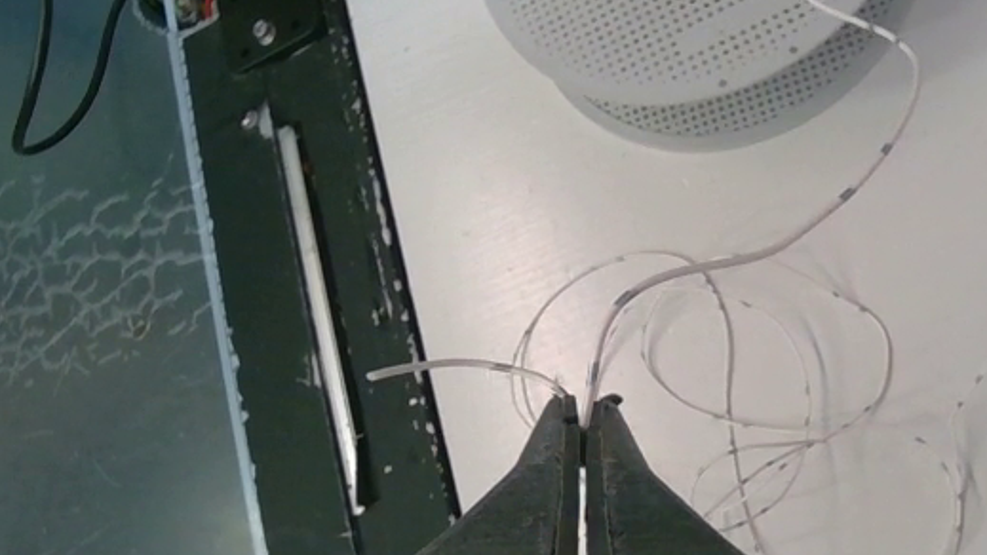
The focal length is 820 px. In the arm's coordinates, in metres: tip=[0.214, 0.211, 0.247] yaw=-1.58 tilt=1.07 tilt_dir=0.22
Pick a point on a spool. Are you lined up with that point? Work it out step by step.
Spool: at (643, 4)
Spot straight below the gripper: (788, 423)
Error right in the image ≈ -0.045 m
Error up in the image ≈ 0.176 m
Image right, in the arm's axes = (cos(yaw), sin(yaw)) = (cos(-1.58), sin(-1.58)) = (-0.009, -1.000)
Image up, in the arm's axes = (-sin(yaw), cos(yaw)) = (1.000, -0.009)
Move = error right * image right + error up * image up = -0.045 * (-0.009, -1.000) + 0.176 * (1.000, -0.009) = (0.176, 0.043) m
Target = tip + move = (0.214, 0.211) + (0.176, 0.043) = (0.390, 0.254) m
Distance to move = sqrt(0.176^2 + 0.043^2) = 0.181 m
Lined up (within 0.02 m)? 0.181 >= 0.02, so no
